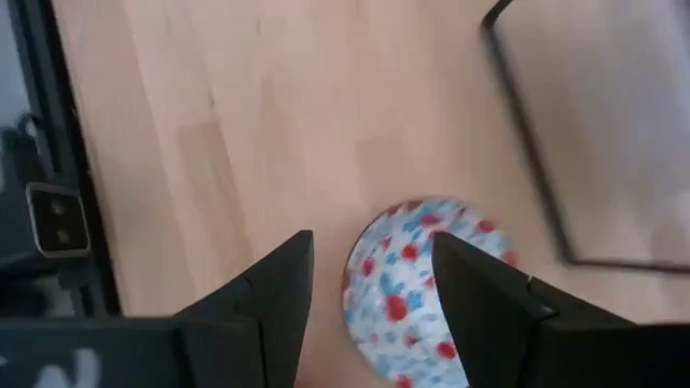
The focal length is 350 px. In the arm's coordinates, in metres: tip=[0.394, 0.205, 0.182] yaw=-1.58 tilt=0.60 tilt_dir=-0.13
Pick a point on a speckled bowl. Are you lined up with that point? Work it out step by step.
Speckled bowl: at (425, 286)
Going straight down, the gripper lands at: (345, 265)
Offset right in the picture ≈ 0.066 m
Offset up in the picture ≈ -0.014 m
Picture right, in the arm's axes = (cos(yaw), sin(yaw)) = (cos(-1.58), sin(-1.58)) = (-0.009, -1.000)
Picture up, in the arm's axes = (-sin(yaw), cos(yaw)) = (1.000, -0.009)
Move = offset right × picture right + offset up × picture up = 0.066 × (-0.009, -1.000) + (-0.014) × (1.000, -0.009) = (-0.015, -0.066) m
New position = tip + move = (0.394, 0.205) + (-0.015, -0.066) = (0.379, 0.139) m
Distance to move = √((-0.015)² + (-0.066)²) = 0.068 m
Lined up (within 0.02 m)? 0.068 ≥ 0.02, so no
